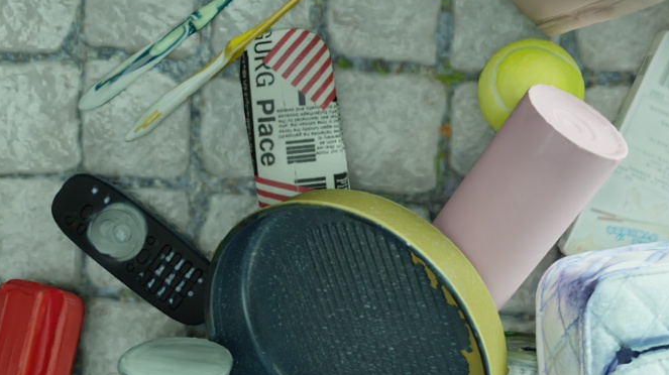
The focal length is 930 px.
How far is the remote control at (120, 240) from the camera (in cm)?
63.8
